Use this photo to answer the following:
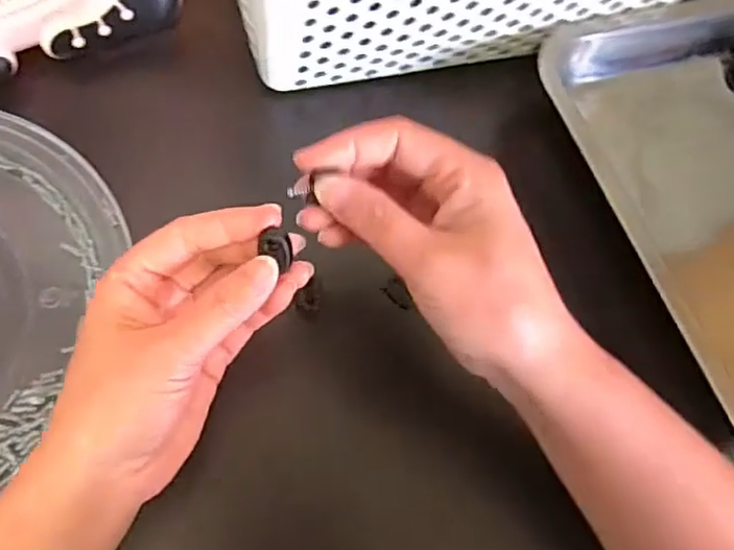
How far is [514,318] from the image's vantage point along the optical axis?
0.251 metres

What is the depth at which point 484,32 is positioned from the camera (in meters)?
0.386

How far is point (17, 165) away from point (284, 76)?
0.165m

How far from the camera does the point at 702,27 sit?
43.2 centimetres

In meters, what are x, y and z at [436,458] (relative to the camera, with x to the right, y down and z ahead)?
(0.046, 0.125, 0.483)

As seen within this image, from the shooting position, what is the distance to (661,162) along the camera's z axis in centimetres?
41.8

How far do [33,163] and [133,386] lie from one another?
0.597ft

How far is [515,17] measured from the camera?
1.247 ft

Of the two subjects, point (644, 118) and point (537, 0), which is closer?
point (537, 0)

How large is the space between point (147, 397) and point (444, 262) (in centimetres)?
12.1

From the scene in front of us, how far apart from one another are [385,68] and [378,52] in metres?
0.022

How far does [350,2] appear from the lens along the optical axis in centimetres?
32.3

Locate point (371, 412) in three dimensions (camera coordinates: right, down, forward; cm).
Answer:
(0.0, 9.7, 48.7)

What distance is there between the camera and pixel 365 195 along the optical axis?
0.836 feet

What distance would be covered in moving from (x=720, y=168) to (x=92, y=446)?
39.1 cm

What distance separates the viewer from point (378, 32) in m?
0.355

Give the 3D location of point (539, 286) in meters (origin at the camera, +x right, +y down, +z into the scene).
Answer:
(0.064, 0.003, 0.260)

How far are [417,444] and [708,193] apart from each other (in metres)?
0.251

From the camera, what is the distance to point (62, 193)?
342mm
